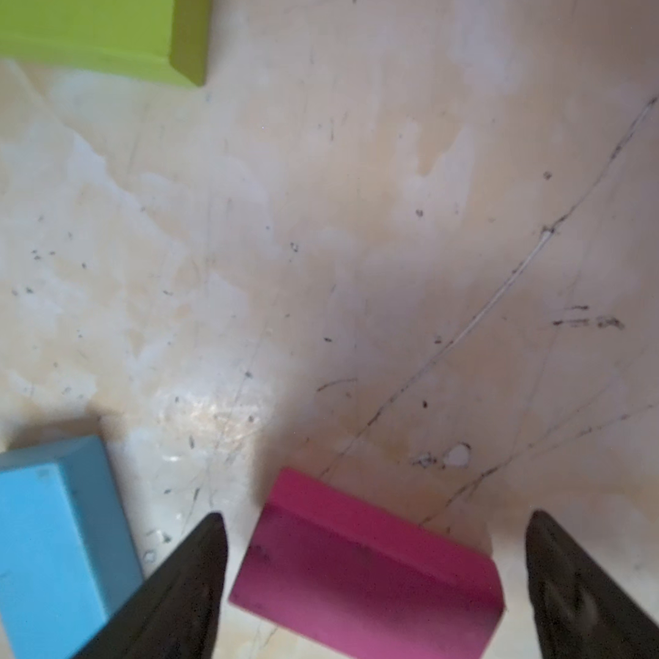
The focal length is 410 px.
Prompt: how far to the magenta block @ (371, 574) from gripper tips in each direction
Response: About 0.0 cm right, 0.6 cm down and 0.3 cm back.

